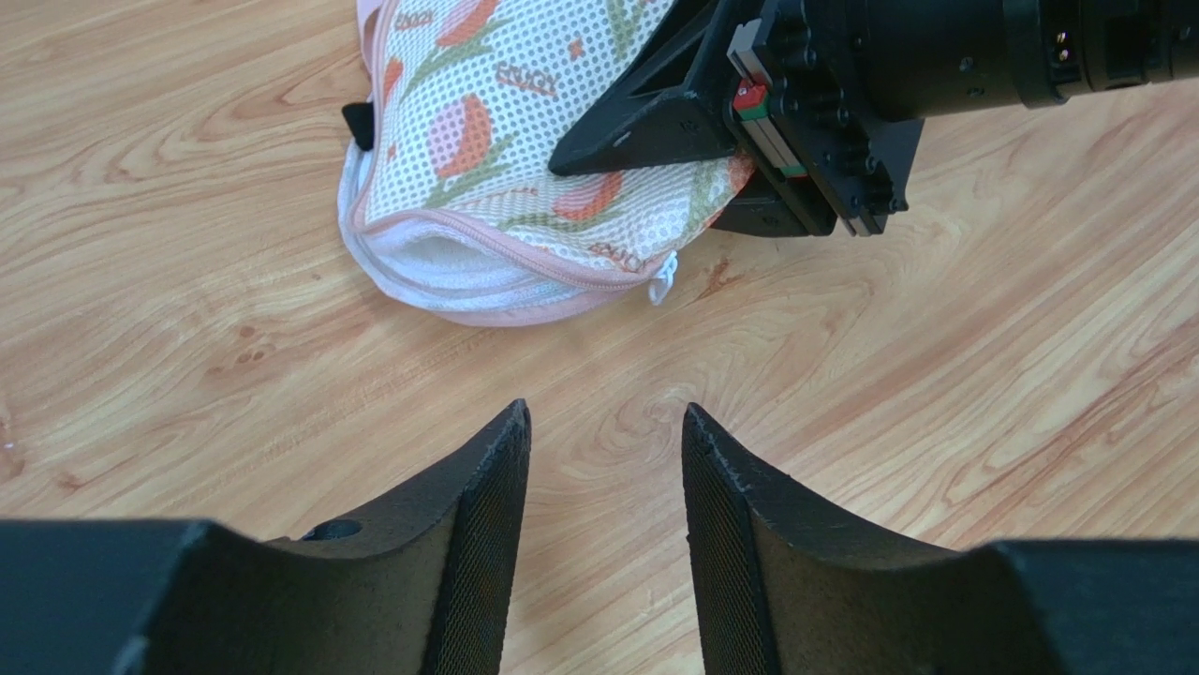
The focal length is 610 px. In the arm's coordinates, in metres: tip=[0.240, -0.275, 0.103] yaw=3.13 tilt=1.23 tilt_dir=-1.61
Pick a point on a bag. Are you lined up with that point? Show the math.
Bag: pixel (501, 245)
Spot straight below the gripper: (585, 475)
Offset right in the picture ≈ -0.032 m
Offset up in the picture ≈ 0.060 m
Picture right, in the arm's axes = (cos(yaw), sin(yaw)) = (cos(3.13), sin(3.13)) = (-1.000, 0.012)
Picture up, in the arm's axes = (-sin(yaw), cos(yaw)) = (-0.012, -1.000)
Move = offset right × picture right + offset up × picture up = -0.032 × (-1.000, 0.012) + 0.060 × (-0.012, -1.000) = (0.031, -0.060) m
Goal = tip + move = (0.240, -0.275) + (0.031, -0.060) = (0.271, -0.335) m
Distance to move = √(0.031² + (-0.060)²) = 0.068 m
Lined up (within 0.02 m)? 0.068 ≥ 0.02, so no
